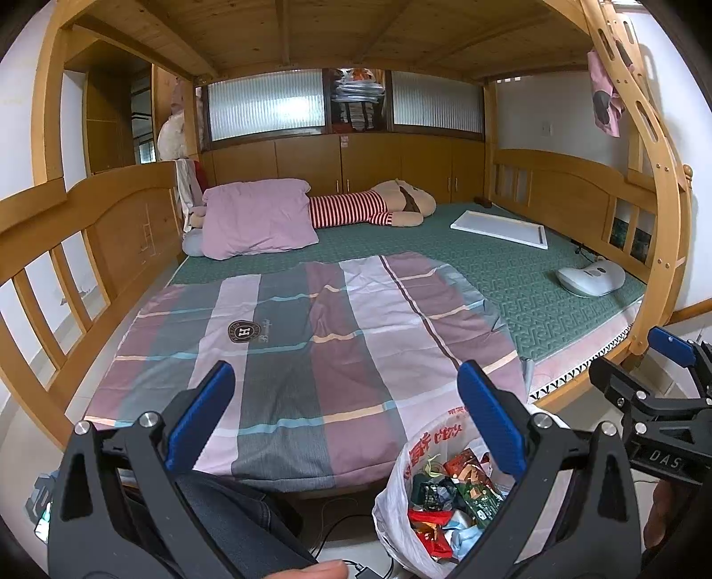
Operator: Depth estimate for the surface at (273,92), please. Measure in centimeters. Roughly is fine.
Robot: 131 centimeters
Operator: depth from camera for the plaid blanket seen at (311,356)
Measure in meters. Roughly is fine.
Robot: 0.54 meters
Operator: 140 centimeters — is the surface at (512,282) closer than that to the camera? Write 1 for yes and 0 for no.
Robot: 1
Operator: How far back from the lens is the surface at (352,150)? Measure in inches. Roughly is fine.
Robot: 59 inches
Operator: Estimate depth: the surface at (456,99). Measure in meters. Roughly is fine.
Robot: 1.46 meters
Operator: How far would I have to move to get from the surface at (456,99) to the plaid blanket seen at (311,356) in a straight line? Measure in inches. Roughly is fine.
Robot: 75 inches
